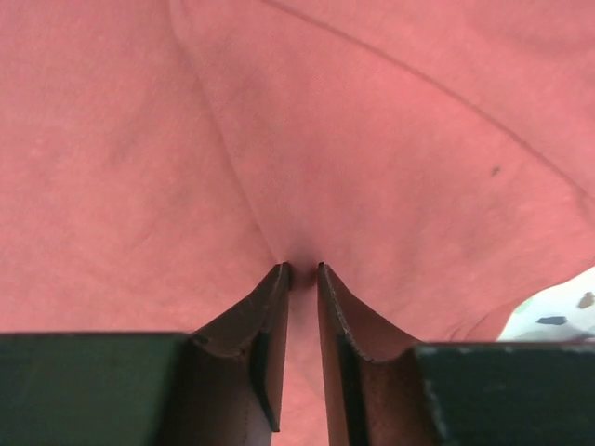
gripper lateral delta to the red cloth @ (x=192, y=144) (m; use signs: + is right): -0.04
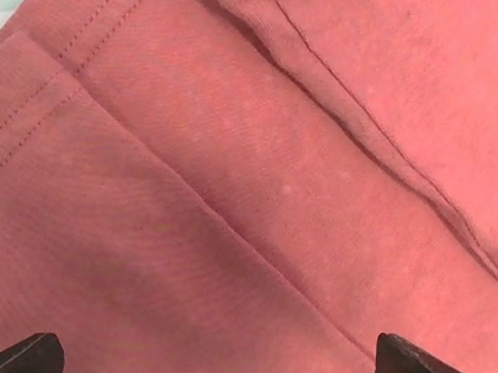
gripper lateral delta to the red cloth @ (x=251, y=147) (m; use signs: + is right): 0.01
